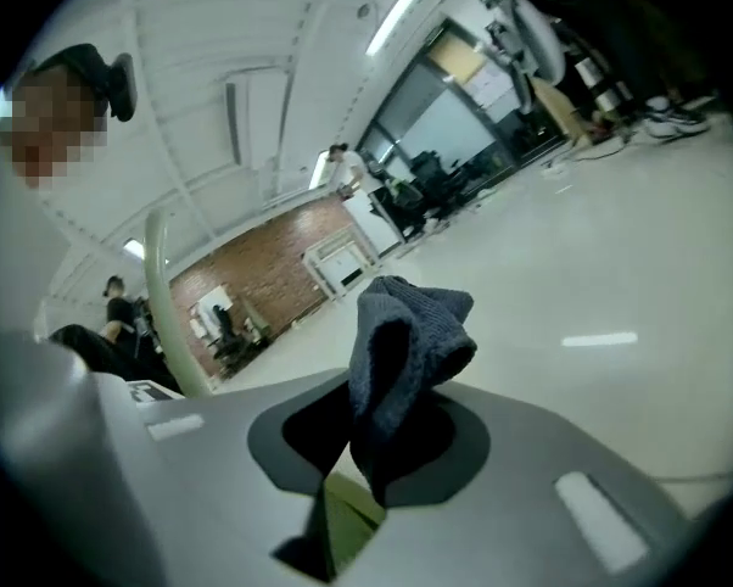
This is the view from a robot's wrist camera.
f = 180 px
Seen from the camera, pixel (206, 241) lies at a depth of 342.9 centimetres.
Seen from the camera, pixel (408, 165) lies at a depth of 311.2 centimetres.
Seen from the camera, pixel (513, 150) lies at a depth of 173.4 centimetres.
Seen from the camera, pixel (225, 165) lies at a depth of 222.7 centimetres.
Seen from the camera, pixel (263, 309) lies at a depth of 372.7 centimetres.
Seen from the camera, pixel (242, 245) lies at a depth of 383.2 centimetres.
